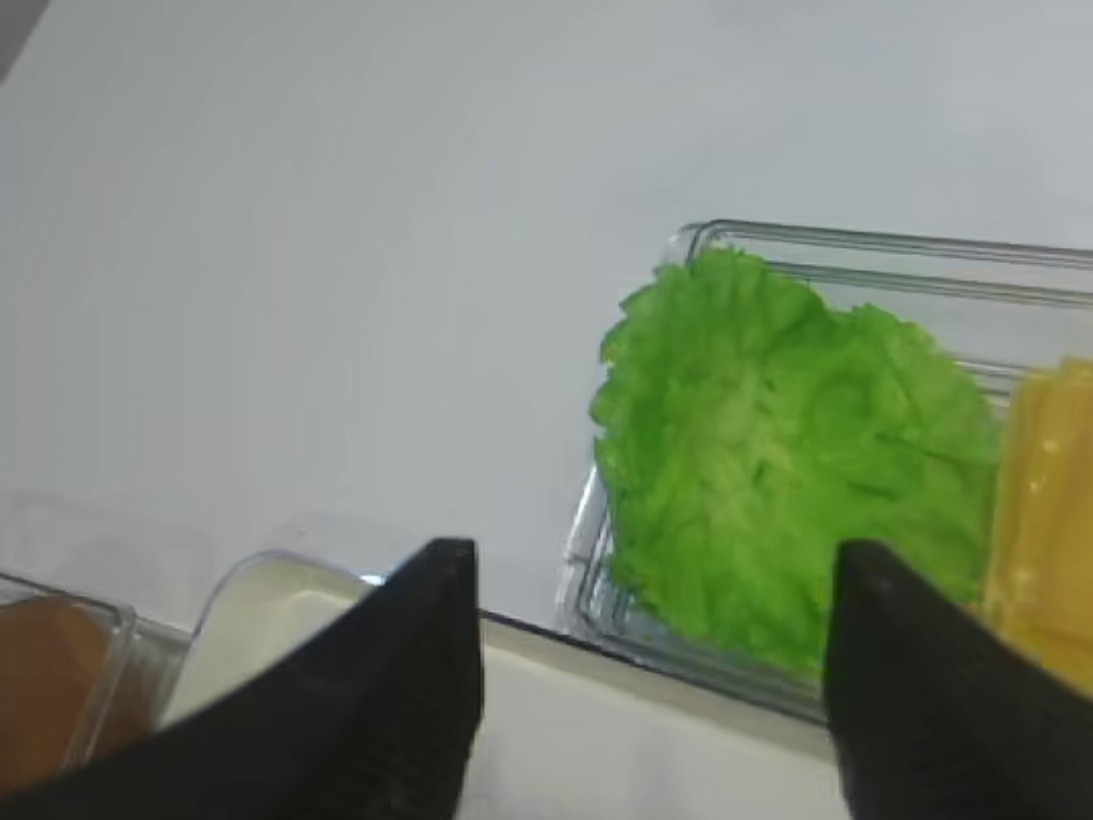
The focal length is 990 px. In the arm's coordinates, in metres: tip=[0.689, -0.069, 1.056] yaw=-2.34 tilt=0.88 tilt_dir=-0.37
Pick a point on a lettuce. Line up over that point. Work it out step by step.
Lettuce: at (780, 428)
Going straight down, the gripper lands at: (942, 751)
Offset right in the picture ≈ -0.033 m
Offset up in the picture ≈ 0.093 m
Picture right, in the arm's axes = (cos(yaw), sin(yaw)) = (cos(-2.34), sin(-2.34)) = (-0.696, -0.718)
Picture up, in the arm's axes = (-sin(yaw), cos(yaw)) = (0.718, -0.696)
Move = offset right * picture right + offset up * picture up = -0.033 * (-0.696, -0.718) + 0.093 * (0.718, -0.696) = (0.090, -0.041) m
New position = tip + move = (0.689, -0.069) + (0.090, -0.041) = (0.779, -0.110) m
Length of the move = sqrt(0.090^2 + (-0.041)^2) = 0.099 m
Lined up before moving (within 0.02 m)? 0.099 >= 0.02, so no
